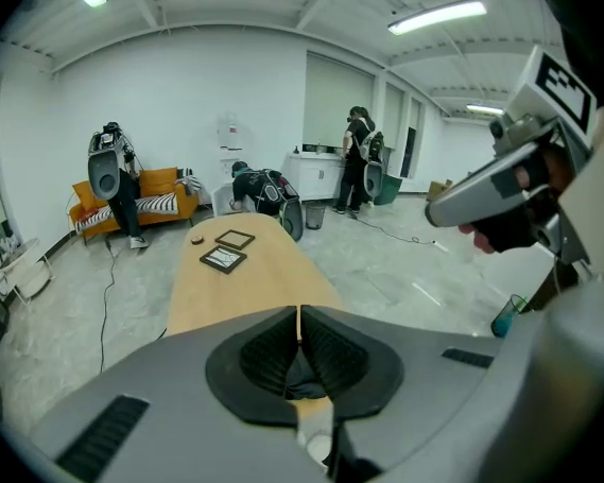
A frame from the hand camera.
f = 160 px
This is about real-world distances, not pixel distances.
Point x=375, y=307 and point x=331, y=114: distance?
Answer: 2.8m
Which object, point x=179, y=168 or point x=375, y=307, has more distance to the camera?
Answer: point x=179, y=168
quick q: point x=412, y=318 under 0.4m from the cam? (yes/no)
Answer: no
